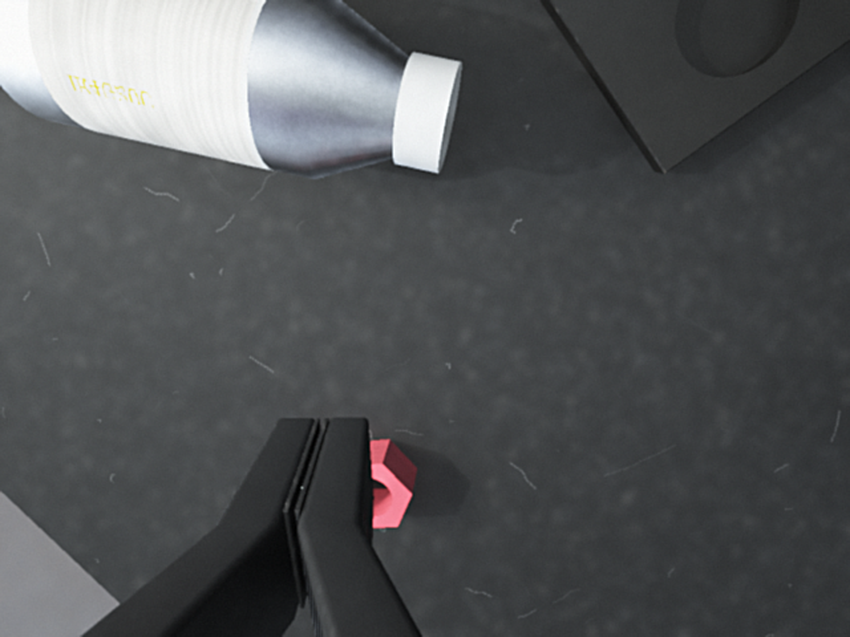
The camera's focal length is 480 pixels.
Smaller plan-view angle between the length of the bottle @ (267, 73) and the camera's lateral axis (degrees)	11 deg
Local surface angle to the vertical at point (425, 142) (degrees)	61 deg
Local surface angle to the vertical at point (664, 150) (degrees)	90 deg
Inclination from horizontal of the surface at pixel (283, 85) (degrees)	2 deg
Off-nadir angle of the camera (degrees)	22 deg
